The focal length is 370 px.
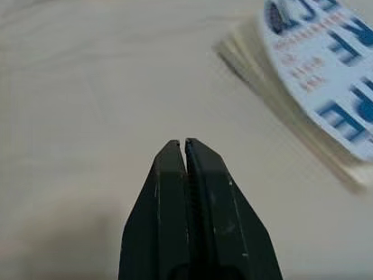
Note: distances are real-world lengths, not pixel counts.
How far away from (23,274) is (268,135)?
0.846 ft

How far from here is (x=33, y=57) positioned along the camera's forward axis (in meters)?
0.40

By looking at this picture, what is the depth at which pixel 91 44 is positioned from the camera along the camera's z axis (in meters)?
0.40

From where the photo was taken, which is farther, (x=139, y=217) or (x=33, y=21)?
(x=33, y=21)

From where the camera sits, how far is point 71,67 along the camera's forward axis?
0.39 meters

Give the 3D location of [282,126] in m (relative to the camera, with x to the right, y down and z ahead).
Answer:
(0.091, -0.014, 0.364)

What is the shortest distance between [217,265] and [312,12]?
37.7 cm

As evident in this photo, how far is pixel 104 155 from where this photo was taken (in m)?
0.35

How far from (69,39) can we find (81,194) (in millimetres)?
184

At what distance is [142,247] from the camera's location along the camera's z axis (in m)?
0.07

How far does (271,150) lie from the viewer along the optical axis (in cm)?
35.6

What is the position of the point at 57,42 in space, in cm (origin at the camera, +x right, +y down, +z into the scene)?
(-14.9, -11.2, 40.3)

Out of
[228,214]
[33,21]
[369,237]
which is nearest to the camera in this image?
[228,214]

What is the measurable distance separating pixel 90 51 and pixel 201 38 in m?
0.12

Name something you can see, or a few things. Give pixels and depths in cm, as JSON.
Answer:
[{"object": "book", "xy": [337, 87], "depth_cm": 35.1}]

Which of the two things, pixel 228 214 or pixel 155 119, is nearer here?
pixel 228 214

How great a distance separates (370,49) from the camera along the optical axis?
0.38 metres

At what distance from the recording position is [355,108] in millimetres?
344
